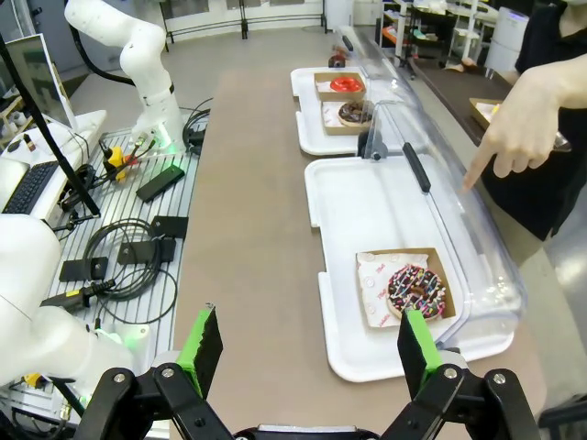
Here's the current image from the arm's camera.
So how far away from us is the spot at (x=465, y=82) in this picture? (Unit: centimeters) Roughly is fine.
61 cm
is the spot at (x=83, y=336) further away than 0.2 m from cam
yes
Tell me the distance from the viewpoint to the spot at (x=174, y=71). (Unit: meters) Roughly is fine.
3.22 m
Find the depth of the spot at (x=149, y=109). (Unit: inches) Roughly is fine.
37 in
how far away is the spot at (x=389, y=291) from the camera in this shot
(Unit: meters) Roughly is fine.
0.50 m
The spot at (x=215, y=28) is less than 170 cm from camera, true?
no
